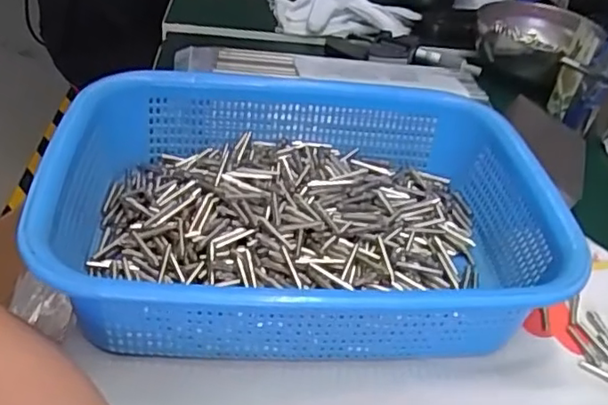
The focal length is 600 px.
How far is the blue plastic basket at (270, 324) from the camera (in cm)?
36.7
